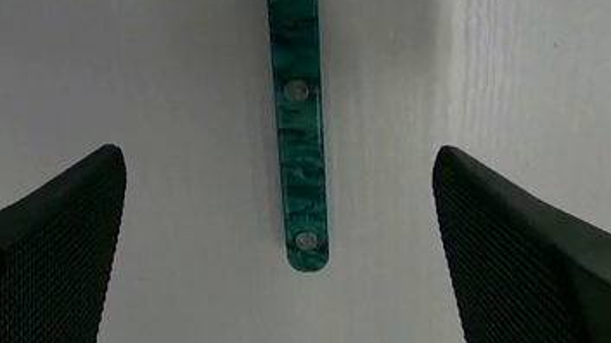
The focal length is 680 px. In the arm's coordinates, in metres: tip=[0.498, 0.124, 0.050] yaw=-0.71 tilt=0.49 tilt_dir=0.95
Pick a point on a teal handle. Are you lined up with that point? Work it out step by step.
Teal handle: pixel (295, 75)
Going straight down, the gripper lands at: (283, 108)
Error right in the picture: about 0.003 m
Error up in the picture: about 0.009 m
Picture right, in the arm's axes = (cos(yaw), sin(yaw)) = (cos(-0.71), sin(-0.71)) = (0.758, -0.652)
Picture up, in the arm's axes = (-sin(yaw), cos(yaw)) = (0.652, 0.758)
Move = error right * picture right + error up * picture up = 0.003 * (0.758, -0.652) + 0.009 * (0.652, 0.758) = (0.008, 0.005) m
New position = tip + move = (0.498, 0.124) + (0.008, 0.005) = (0.506, 0.129) m
Distance to move = sqrt(0.008^2 + 0.005^2) = 0.009 m
Lined up (within 0.02 m)? 0.009 < 0.02, so yes
